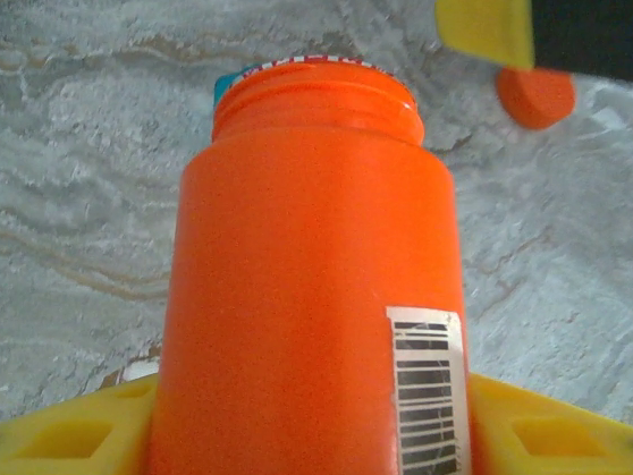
- direct distance the point at <94, 431>–the bottle @ <312, 274>: 0.042 m
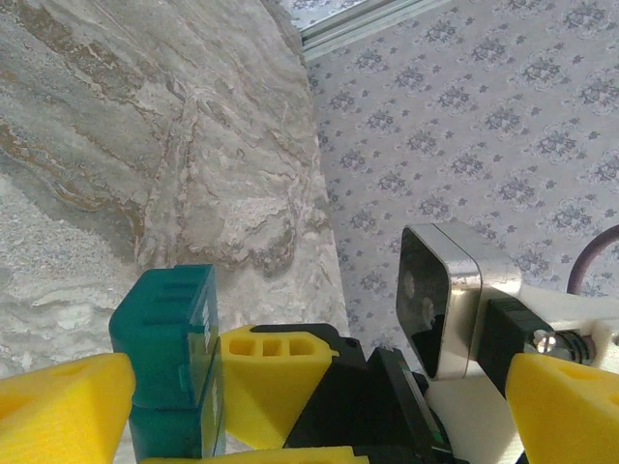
- direct distance the point at <365, 255>–the point at <459, 288>: 0.605 m
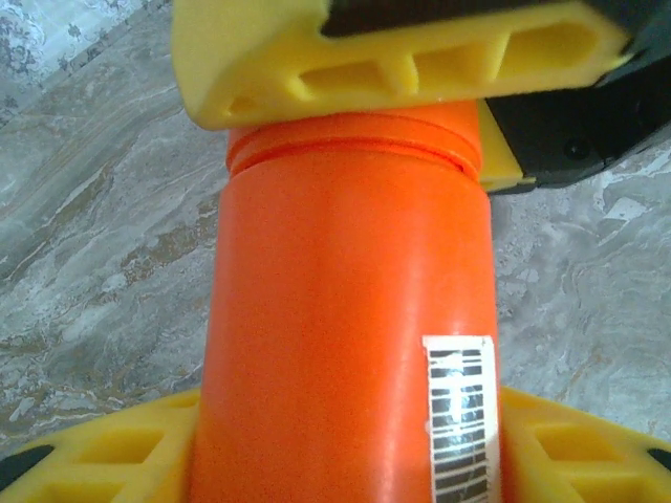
- direct distance the point at <168, 294>–the small white label @ <459, 419>: 0.274 m
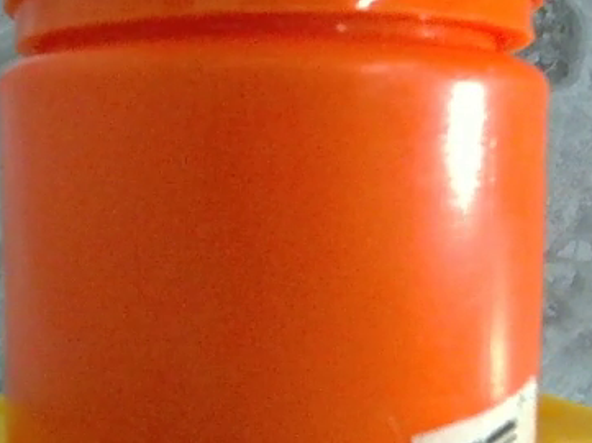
- direct distance the orange pill bottle @ <271, 269>–the point at <392, 197>: 0.011 m
